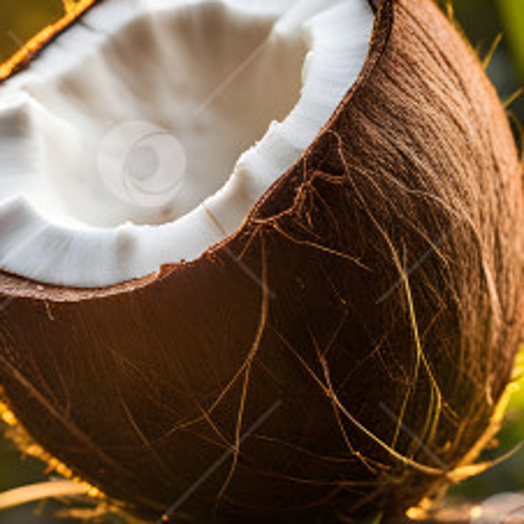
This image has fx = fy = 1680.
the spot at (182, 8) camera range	0.343 m
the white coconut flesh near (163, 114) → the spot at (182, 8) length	0.028 m
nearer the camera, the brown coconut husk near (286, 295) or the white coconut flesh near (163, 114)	the brown coconut husk
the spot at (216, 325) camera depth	0.297 m
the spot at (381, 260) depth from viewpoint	0.305 m
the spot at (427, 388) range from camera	0.320 m
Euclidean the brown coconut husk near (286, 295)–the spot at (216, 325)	0.013 m
